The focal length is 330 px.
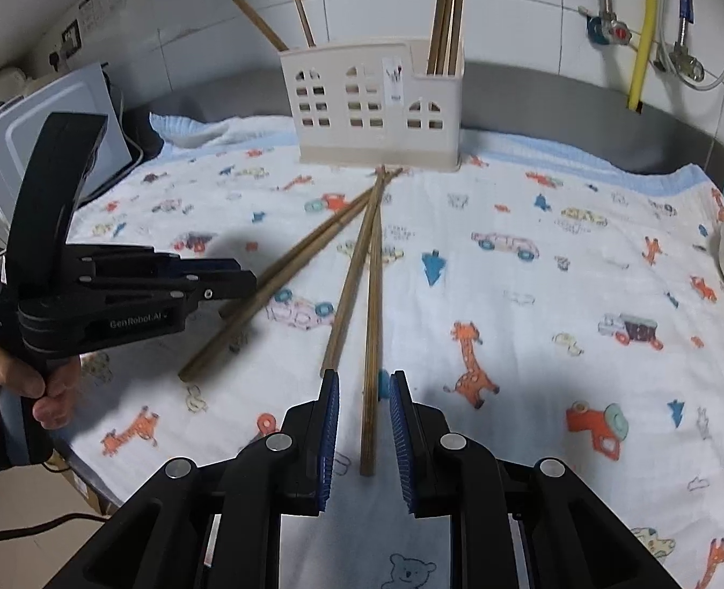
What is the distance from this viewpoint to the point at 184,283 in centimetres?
15.5

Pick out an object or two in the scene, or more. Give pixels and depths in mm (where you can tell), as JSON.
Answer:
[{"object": "holder", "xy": [378, 103], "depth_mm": 295}, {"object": "microwave", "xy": [11, 150]}]

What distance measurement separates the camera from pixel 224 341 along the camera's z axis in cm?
19.8

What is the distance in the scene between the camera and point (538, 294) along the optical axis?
20.4 cm

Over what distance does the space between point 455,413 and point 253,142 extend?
18.47 inches

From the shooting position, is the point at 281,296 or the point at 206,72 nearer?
the point at 281,296

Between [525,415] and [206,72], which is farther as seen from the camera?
[206,72]

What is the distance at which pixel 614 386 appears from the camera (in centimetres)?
14.8

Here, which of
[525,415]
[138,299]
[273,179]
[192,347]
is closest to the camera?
[138,299]

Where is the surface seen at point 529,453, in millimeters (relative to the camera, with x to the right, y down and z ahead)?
(82, 77, 133)

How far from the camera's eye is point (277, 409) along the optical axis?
164 mm

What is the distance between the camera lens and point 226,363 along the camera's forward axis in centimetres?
18.7

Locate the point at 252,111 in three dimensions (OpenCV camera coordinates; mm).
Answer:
(-177, -296, 456)

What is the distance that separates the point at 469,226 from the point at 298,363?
17.5 cm

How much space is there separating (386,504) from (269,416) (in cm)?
7.5

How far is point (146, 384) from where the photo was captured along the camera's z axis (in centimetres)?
17.8

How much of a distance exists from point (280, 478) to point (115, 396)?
18.4cm

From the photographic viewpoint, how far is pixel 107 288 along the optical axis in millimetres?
126
